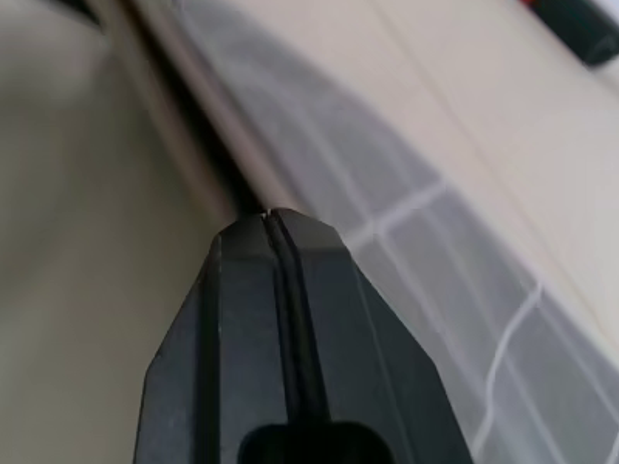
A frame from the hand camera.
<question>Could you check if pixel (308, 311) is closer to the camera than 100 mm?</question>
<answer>Yes</answer>
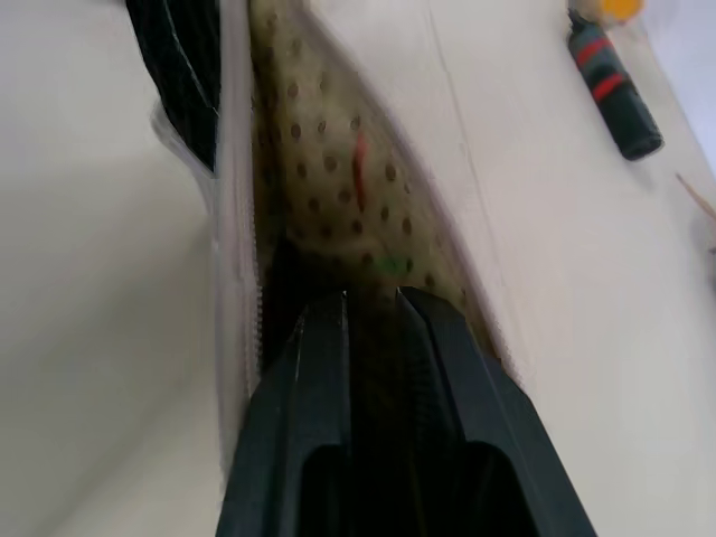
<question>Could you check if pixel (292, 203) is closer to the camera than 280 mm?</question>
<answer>Yes</answer>
